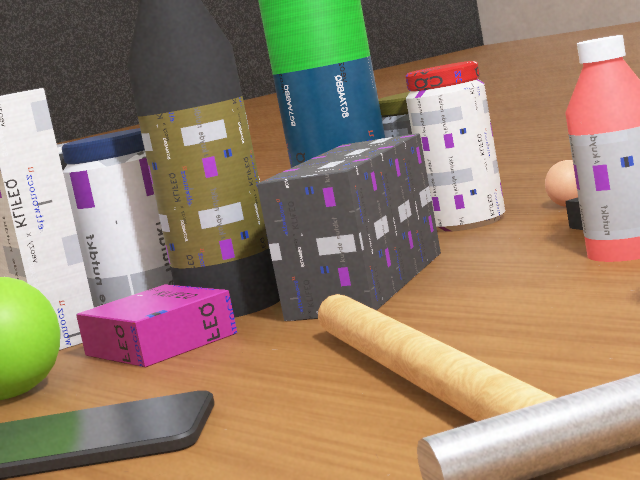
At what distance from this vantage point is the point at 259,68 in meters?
4.160

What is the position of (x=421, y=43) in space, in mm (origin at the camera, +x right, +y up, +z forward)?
(394, 763, 4660)

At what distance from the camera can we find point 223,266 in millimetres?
841

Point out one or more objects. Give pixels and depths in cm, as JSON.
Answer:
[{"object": "bottle", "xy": [607, 150], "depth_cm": 78.0}, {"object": "jar", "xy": [456, 145], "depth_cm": 98.9}]

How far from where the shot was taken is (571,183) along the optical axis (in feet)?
3.273

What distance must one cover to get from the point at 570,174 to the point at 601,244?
0.208m

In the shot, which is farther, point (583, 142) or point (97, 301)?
point (97, 301)

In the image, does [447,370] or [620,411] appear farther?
[447,370]

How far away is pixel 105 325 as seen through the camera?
783mm

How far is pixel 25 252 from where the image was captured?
2.730ft

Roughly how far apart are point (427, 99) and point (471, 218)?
0.105 metres

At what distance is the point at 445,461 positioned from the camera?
449 millimetres

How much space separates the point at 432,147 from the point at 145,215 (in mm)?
251

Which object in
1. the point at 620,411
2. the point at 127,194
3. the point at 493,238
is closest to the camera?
the point at 620,411

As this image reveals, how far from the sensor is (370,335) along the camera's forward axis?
0.650 metres

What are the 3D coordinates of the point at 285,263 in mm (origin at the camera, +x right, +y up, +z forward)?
(-23, -16, 795)

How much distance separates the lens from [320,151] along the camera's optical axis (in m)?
1.034

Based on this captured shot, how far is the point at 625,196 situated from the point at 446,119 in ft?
0.769
